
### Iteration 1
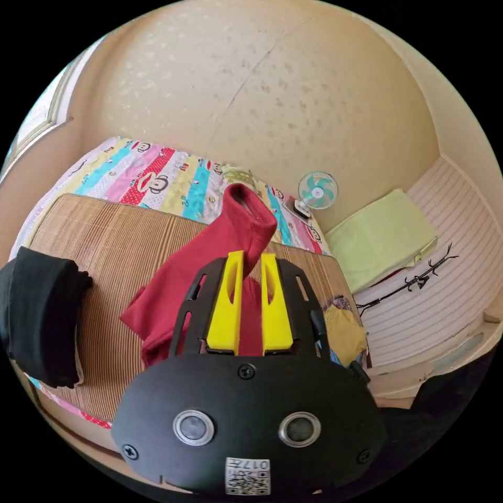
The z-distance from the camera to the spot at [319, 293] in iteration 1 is 89.9 centimeters.

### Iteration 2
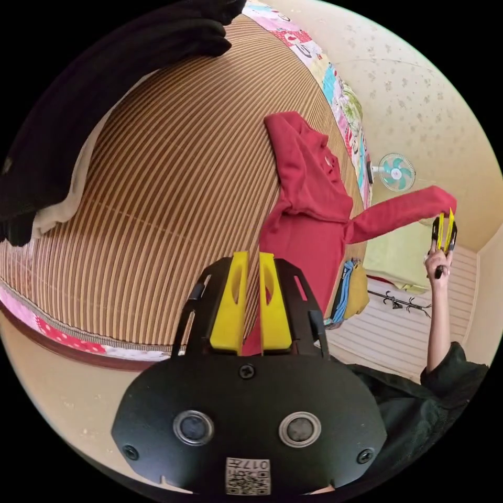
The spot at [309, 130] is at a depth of 33.5 centimeters.
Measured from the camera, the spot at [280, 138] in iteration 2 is 26.2 centimeters away.
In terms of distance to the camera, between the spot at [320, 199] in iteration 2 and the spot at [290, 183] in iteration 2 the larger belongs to the spot at [320, 199] in iteration 2.
